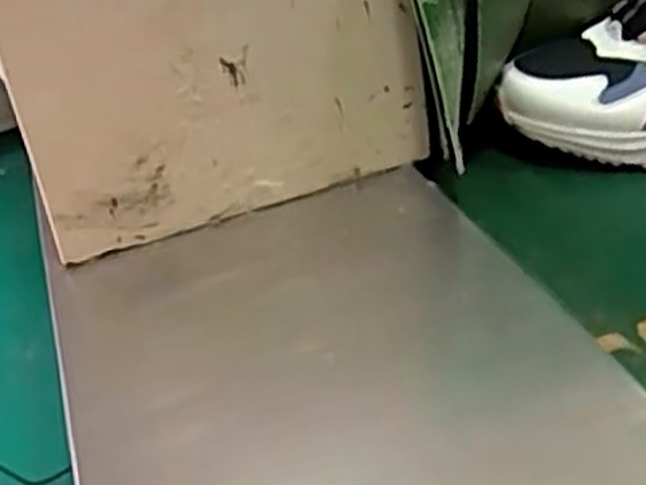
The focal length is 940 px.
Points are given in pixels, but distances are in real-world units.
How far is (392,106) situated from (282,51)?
8.1cm

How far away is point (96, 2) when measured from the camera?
48.3cm

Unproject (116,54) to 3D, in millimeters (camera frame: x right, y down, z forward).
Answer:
(-114, -103, 502)

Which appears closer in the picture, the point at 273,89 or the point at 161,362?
the point at 161,362

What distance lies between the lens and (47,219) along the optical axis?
0.537 m

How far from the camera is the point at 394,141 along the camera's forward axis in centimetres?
58.2

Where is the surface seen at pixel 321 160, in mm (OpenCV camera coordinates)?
(-1, -50, 574)

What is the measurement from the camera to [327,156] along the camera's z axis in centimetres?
57.4

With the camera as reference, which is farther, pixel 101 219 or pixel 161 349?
pixel 101 219

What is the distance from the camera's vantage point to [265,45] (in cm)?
52.7

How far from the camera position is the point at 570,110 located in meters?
0.604

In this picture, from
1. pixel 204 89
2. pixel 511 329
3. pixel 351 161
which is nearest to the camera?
pixel 511 329

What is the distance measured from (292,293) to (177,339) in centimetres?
6.9

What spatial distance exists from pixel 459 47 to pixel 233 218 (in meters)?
0.170

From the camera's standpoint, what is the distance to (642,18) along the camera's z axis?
59.7cm

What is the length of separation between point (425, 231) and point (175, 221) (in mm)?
148

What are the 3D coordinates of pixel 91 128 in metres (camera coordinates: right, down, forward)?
(-0.131, -0.064, 0.519)

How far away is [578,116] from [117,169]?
0.289 m

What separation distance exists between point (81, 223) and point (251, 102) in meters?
0.123

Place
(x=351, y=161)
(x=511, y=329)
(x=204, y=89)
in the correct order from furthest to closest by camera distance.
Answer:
(x=351, y=161), (x=204, y=89), (x=511, y=329)

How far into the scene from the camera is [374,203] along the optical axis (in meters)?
0.569

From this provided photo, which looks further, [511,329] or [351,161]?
[351,161]

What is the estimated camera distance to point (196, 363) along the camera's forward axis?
463mm
